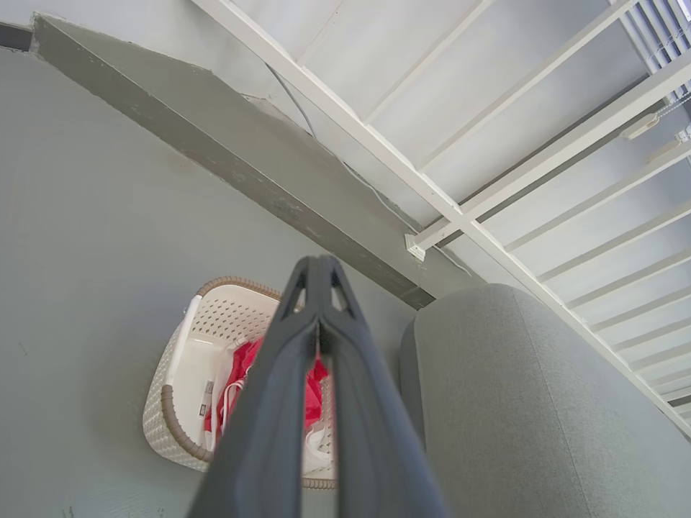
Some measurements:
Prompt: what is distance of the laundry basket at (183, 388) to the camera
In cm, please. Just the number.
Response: 48.9

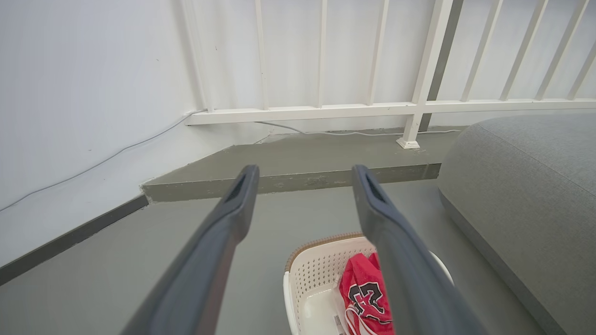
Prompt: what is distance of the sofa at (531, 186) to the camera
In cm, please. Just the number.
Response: 43.5

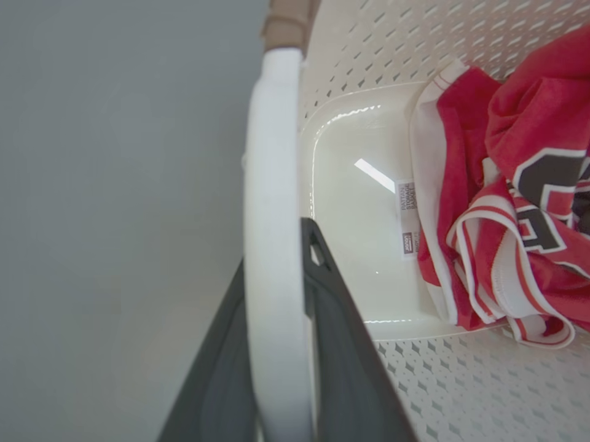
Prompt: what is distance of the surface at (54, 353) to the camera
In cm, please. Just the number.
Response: 23.8

